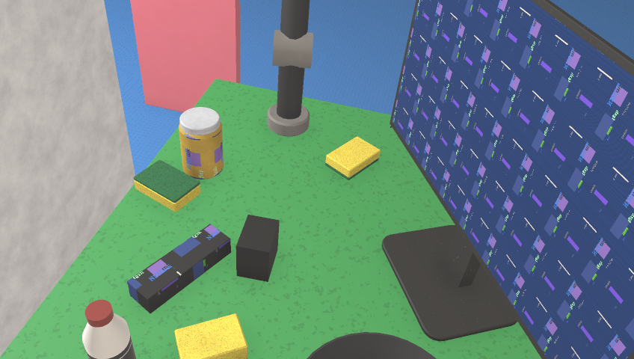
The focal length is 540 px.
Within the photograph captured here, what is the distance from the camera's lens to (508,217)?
0.716m

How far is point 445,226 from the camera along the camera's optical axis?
0.996m

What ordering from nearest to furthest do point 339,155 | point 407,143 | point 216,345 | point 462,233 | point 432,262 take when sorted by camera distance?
point 216,345 < point 462,233 < point 432,262 < point 407,143 < point 339,155

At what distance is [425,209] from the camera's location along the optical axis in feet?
3.416

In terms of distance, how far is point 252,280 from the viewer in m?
0.878

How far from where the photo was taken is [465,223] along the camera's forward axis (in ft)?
2.706

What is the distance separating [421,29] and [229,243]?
477 millimetres

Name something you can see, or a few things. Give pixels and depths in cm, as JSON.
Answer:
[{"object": "block", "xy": [257, 247], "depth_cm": 83.5}, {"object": "box", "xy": [179, 268], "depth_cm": 83.8}, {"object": "sponge", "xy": [167, 185], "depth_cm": 98.5}]

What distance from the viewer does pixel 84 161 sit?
1356 millimetres

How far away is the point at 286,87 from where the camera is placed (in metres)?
1.117

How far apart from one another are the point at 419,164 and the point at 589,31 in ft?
1.425

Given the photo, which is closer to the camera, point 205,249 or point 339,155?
point 205,249

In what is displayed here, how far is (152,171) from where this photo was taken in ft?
3.315

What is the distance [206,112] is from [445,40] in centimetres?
45.6

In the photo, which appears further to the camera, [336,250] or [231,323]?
[336,250]

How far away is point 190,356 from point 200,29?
1559 millimetres

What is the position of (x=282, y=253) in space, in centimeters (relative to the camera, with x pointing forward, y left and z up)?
(92.6, 5.9, -12.9)

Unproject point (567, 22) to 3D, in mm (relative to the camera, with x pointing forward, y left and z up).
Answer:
(574, -269, 169)
